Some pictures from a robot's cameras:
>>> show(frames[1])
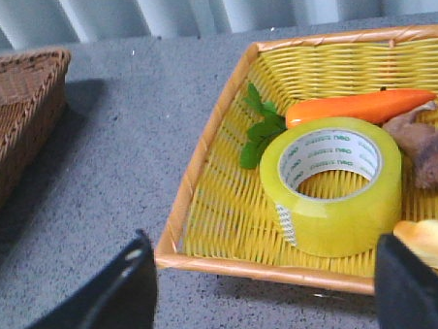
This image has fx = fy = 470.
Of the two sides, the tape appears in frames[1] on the right.
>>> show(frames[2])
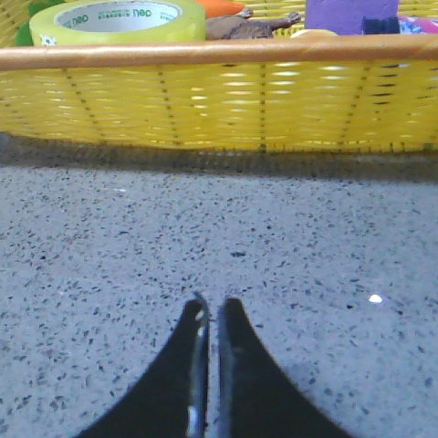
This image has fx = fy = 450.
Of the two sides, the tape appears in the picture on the left.
